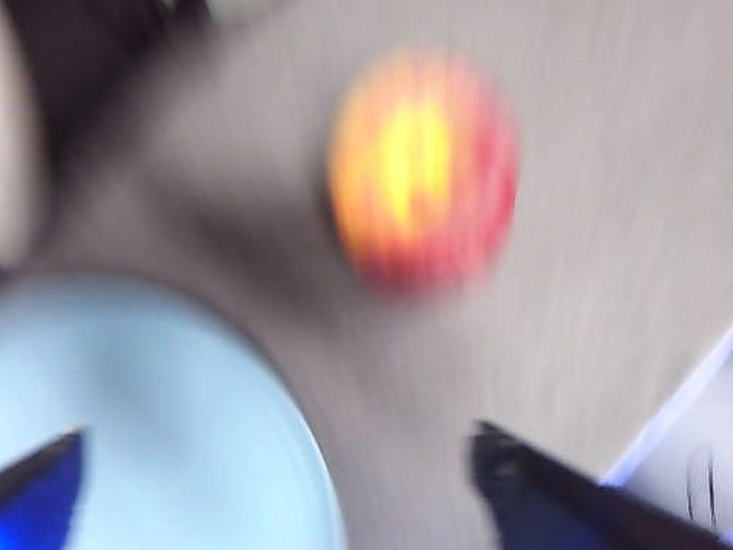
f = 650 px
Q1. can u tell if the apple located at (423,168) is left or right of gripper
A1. Right.

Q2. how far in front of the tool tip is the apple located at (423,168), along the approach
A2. 12.2 cm.

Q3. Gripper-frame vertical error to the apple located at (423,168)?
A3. Up: 3.8 cm.

